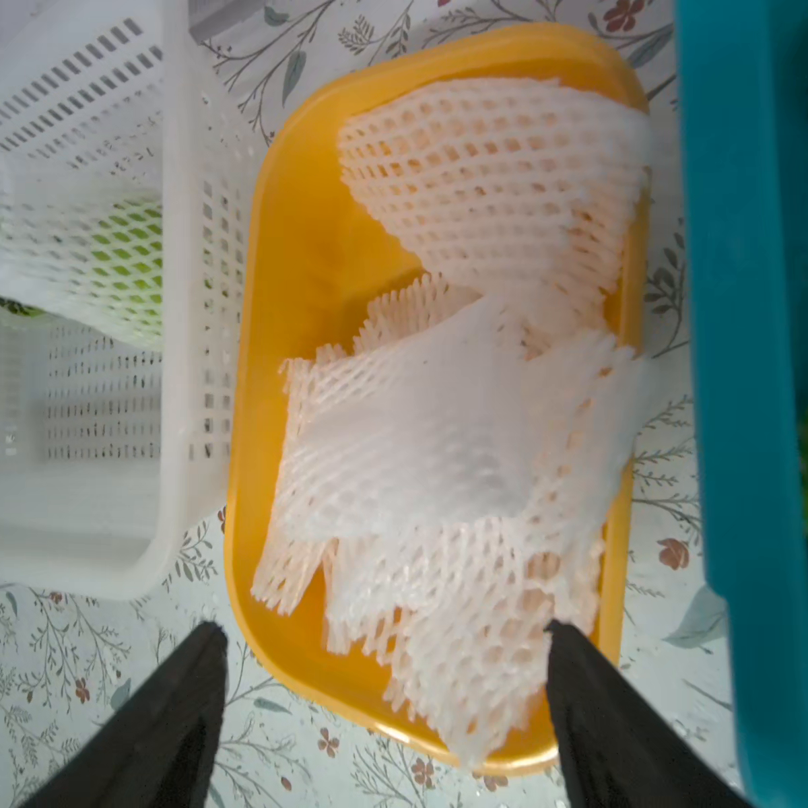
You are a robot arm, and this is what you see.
the yellow tray located at (304,295) from gripper fingertips: 178 mm
